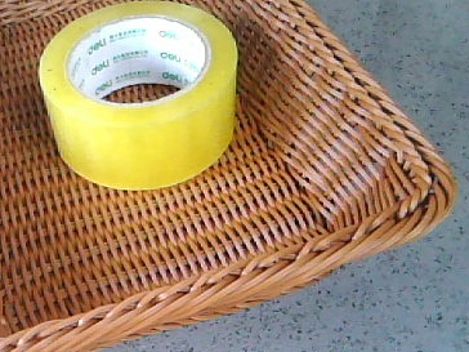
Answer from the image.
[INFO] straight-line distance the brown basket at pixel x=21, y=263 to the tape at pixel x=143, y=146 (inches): 3.5
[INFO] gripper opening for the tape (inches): 4.0
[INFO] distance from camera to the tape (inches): 12.8
